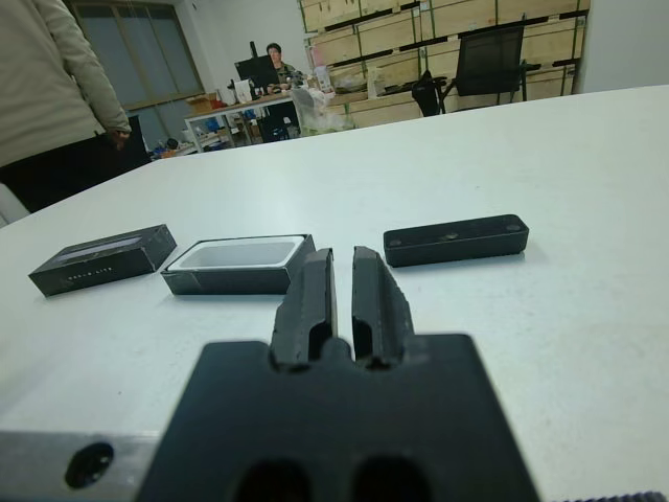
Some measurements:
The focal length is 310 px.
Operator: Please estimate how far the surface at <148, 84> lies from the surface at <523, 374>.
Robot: 541.5 cm
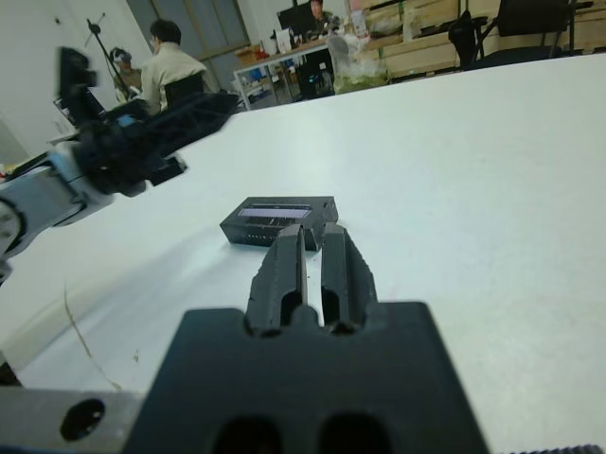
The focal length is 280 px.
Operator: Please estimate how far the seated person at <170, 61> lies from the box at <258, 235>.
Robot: 210.0 cm
